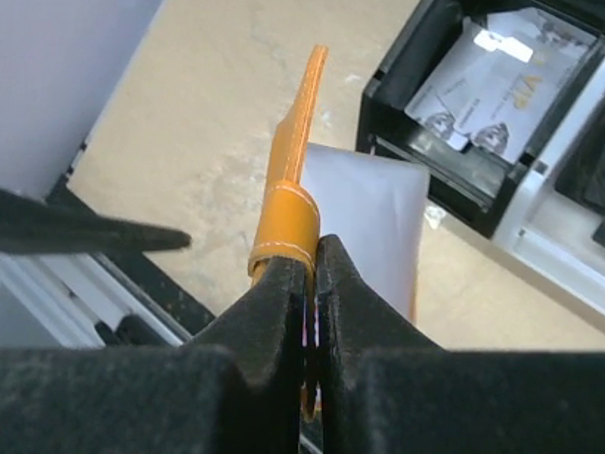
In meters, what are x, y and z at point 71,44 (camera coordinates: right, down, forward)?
(-0.225, -0.177, 0.555)

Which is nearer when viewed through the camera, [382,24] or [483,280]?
[483,280]

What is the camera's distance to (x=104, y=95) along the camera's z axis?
2.026 ft

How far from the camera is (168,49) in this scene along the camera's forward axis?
0.559 meters

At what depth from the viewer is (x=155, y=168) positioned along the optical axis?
1.832ft

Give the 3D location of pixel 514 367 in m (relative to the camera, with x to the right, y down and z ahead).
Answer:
(0.013, 0.008, 0.035)

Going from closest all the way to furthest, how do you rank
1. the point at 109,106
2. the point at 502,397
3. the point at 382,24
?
the point at 502,397, the point at 382,24, the point at 109,106

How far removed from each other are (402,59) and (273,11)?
0.567 feet

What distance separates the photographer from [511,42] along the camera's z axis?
41.5cm

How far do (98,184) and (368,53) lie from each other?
0.991 feet

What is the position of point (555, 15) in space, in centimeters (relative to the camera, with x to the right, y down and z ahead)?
(18.6, -15.5, 40.8)

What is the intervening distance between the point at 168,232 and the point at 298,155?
51mm

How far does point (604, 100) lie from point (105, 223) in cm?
32.4

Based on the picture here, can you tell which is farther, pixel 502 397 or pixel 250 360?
pixel 250 360

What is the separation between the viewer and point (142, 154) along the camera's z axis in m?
0.565

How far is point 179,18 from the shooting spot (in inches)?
21.86

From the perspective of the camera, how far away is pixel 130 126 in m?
0.573

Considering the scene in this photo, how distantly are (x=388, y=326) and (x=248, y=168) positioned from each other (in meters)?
0.436

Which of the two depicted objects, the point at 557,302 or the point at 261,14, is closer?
the point at 557,302

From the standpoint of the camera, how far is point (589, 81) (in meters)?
0.334

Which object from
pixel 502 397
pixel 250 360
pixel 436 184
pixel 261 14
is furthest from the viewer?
pixel 261 14

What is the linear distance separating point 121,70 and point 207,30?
12.7 centimetres

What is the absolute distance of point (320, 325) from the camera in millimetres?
94
